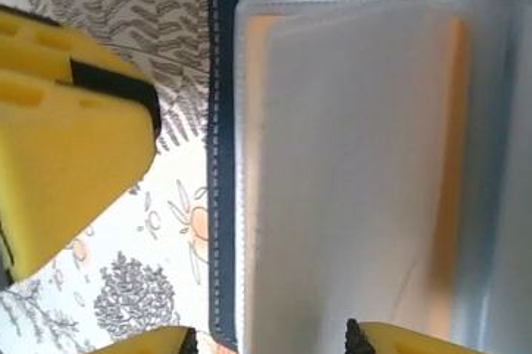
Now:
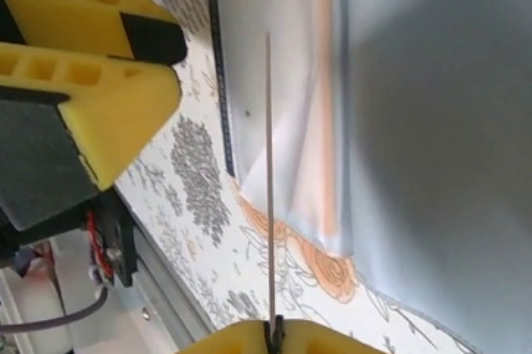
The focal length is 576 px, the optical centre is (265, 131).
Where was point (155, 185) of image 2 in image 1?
[58, 339]
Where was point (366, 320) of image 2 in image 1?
out of view
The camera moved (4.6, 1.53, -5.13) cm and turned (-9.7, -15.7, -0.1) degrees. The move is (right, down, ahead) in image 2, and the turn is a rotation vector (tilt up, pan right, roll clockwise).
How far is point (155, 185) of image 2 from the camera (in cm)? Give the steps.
Same point in image 1: (58, 339)
Lens distortion: small
With the camera's turn undone = (58, 339) rotated by (9.7, 15.7, 0.1) degrees = (229, 225)
Parallax in x = 229 − 155 = 74 px
Pixels from centre = 229 − 265 = -36 px
Depth = (focal length × move right − pixels from centre × move ahead) ÷ parallax = (576 × 4.6 − (-36) × (-5.13)) ÷ 74 = (2649.6 − 184.68) ÷ 74 = 2464.92 ÷ 74 = 33.3 cm
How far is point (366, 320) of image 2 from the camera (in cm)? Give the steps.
Same point in image 1: out of view, so can't triangulate
Estimated depth ≈ 17.8 cm
